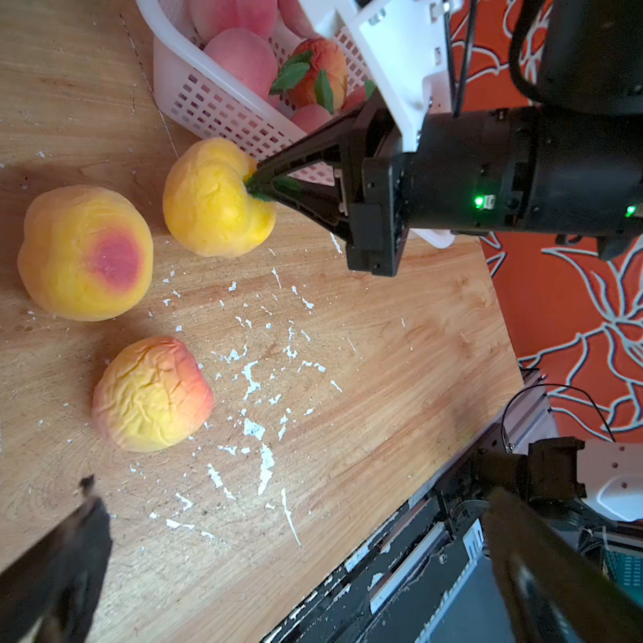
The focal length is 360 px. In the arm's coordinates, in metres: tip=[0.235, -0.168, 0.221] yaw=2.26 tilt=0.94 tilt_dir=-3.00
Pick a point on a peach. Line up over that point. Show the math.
Peach: at (154, 396)
Spot straight below the gripper: (117, 460)
Error right in the picture: about 0.003 m
Error up in the picture: about 0.038 m
Picture right, in the arm's axes = (cos(yaw), sin(yaw)) = (cos(2.26), sin(2.26)) = (-0.636, 0.772)
Picture up, in the arm's axes = (-sin(yaw), cos(yaw)) = (-0.772, -0.636)
Move = error right * picture right + error up * picture up = 0.003 * (-0.636, 0.772) + 0.038 * (-0.772, -0.636) = (-0.031, -0.022) m
New position = tip + move = (0.235, -0.168) + (-0.031, -0.022) = (0.204, -0.190) m
Distance to move = sqrt((-0.031)^2 + (-0.022)^2) = 0.038 m
Already lined up (within 0.02 m)? 0.038 >= 0.02, so no
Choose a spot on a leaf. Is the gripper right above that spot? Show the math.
Leaf: at (325, 95)
Spot straight below the gripper: (117, 460)
Error right in the picture: about 0.134 m
Error up in the picture: about 0.314 m
Picture right, in the arm's axes = (cos(yaw), sin(yaw)) = (cos(2.26), sin(2.26)) = (-0.636, 0.772)
Picture up, in the arm's axes = (-sin(yaw), cos(yaw)) = (-0.772, -0.636)
Move = error right * picture right + error up * picture up = 0.134 * (-0.636, 0.772) + 0.314 * (-0.772, -0.636) = (-0.328, -0.096) m
New position = tip + move = (0.235, -0.168) + (-0.328, -0.096) = (-0.093, -0.264) m
Distance to move = sqrt((-0.328)^2 + (-0.096)^2) = 0.342 m
Lined up (within 0.02 m)? 0.342 >= 0.02, so no
